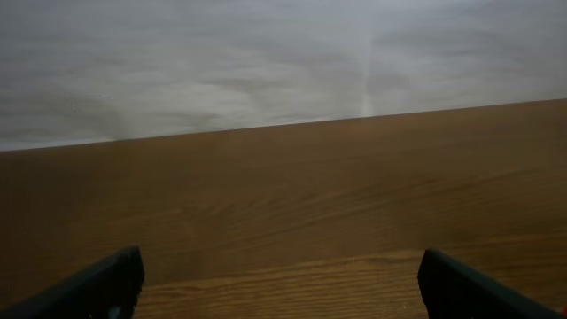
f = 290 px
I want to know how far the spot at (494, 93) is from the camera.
The spot at (494, 93) sits about 66.1 cm away.
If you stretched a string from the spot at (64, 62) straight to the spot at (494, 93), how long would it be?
Around 90.9 cm.
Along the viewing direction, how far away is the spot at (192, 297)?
It's roughly 28.1 cm from the lens.
